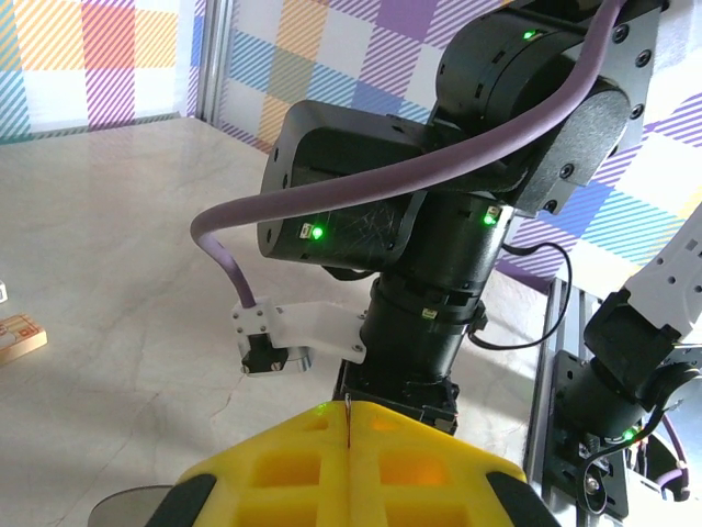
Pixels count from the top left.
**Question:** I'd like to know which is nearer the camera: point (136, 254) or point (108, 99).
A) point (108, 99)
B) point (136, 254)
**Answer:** B

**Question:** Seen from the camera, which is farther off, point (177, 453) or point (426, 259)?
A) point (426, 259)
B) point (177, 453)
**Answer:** B

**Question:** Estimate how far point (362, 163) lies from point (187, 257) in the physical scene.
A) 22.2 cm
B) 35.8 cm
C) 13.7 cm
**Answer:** B

